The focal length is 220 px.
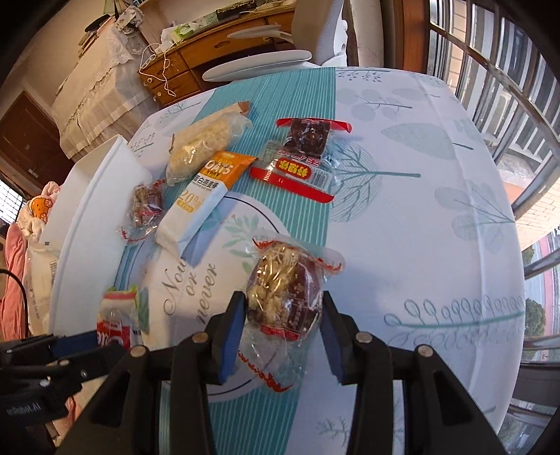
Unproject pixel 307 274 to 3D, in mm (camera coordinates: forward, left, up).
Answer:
(106, -13, -17)

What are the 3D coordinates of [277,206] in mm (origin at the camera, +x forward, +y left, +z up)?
(186, 3, 30)

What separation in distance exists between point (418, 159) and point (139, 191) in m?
0.310

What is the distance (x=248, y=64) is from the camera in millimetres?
320

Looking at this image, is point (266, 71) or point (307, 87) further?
point (266, 71)

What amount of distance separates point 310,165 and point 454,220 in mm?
138

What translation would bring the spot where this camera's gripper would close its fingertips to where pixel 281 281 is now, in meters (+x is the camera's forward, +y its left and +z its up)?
(-0.024, 0.001, 0.016)

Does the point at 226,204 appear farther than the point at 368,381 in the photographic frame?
Yes

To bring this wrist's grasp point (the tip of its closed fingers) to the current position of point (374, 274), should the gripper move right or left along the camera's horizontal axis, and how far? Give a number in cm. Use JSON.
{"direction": "right", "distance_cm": 6.6}

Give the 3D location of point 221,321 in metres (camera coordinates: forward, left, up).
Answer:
(0.085, 0.026, -0.034)

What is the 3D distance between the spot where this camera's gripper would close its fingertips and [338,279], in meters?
0.046

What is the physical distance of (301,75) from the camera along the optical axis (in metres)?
0.278

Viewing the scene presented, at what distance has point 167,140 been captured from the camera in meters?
0.301

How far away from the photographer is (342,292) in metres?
0.146

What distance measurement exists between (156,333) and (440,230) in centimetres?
27.2

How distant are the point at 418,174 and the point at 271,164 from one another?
5.48 inches

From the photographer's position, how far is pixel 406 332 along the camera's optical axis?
0.122 metres

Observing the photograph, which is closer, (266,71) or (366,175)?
(366,175)

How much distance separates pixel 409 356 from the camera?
0.065 meters

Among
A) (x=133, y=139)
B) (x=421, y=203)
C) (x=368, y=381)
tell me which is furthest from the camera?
(x=133, y=139)

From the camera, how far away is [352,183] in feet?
0.578

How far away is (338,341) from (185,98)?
56.82 inches

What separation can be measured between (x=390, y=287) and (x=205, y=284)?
14.9cm

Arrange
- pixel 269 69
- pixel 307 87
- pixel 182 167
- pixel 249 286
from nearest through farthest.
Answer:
1. pixel 249 286
2. pixel 182 167
3. pixel 307 87
4. pixel 269 69

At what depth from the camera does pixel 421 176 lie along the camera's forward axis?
16.1cm

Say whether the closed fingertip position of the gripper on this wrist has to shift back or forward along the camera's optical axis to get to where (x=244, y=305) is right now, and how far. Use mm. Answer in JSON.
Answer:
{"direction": "back", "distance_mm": 24}

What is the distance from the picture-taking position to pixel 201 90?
96.5 cm
